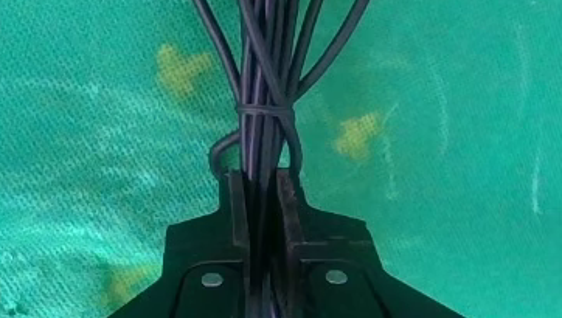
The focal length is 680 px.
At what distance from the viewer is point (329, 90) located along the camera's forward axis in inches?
7.49

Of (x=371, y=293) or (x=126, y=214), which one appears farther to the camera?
(x=126, y=214)

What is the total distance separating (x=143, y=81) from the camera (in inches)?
6.64

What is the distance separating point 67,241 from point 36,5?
5.9 cm

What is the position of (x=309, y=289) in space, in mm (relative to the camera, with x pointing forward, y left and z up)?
(114, -5, -22)

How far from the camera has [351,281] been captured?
0.375 feet

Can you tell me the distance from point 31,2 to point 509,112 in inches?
5.70

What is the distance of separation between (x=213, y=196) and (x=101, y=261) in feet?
0.114

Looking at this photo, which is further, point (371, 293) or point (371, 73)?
point (371, 73)

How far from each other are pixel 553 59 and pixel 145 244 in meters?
0.138

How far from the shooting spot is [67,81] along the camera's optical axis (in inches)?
6.34

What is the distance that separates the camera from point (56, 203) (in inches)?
6.56

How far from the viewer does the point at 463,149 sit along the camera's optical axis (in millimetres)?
214

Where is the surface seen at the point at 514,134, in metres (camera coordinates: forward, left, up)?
(0.220, -0.072, 0.008)

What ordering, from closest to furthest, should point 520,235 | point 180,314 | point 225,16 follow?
1. point 180,314
2. point 225,16
3. point 520,235

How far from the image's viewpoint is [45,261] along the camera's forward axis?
0.554 feet

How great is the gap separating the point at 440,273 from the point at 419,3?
0.280 feet

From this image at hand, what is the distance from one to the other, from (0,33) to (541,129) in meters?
0.165

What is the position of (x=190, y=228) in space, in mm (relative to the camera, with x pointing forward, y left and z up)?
(136, 19, -14)

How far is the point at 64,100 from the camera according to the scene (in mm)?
162

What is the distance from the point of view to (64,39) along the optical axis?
0.520 feet

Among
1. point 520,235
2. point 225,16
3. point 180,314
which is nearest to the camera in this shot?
point 180,314
